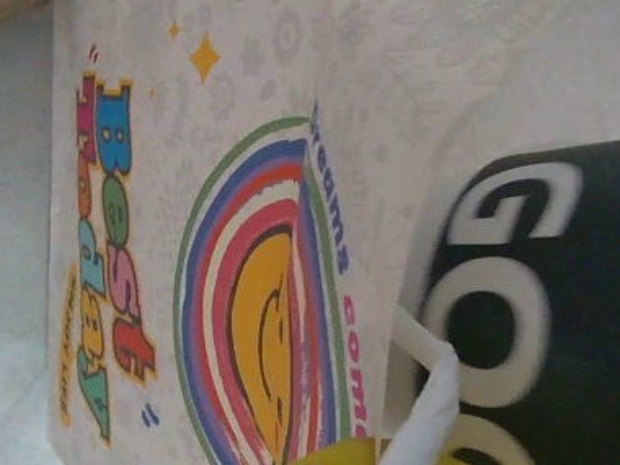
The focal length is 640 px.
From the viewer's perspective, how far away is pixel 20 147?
1.070ft

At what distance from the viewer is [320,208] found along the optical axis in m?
0.117

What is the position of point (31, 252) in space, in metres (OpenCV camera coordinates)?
(-0.139, 0.010, 0.335)

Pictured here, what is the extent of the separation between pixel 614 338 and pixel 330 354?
53mm

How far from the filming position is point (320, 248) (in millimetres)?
118

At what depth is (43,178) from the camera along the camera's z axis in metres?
0.332

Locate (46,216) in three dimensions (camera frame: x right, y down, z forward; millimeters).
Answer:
(-132, -8, 335)

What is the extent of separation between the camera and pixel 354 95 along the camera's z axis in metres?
0.107

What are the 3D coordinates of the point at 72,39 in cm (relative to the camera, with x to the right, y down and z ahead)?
(-10.0, -8.2, 28.1)

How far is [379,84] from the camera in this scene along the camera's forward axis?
103mm

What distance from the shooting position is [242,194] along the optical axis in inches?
6.17

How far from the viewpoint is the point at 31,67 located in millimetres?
322

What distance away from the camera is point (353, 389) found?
108 millimetres
